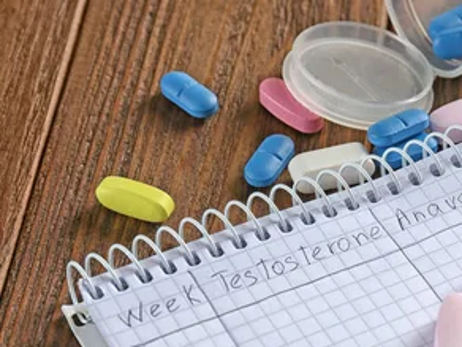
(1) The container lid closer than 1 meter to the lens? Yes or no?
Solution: yes
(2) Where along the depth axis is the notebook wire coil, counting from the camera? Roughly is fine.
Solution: 0.57 meters
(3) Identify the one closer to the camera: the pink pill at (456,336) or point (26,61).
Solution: the pink pill at (456,336)
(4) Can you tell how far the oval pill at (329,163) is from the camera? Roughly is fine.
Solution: 0.58 meters
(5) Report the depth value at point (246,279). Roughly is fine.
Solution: 0.54 meters
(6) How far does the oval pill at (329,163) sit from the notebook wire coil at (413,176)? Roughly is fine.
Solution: 0.03 meters
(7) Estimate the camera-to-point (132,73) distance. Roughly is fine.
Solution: 0.61 meters
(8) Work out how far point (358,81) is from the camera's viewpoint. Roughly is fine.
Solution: 0.61 meters
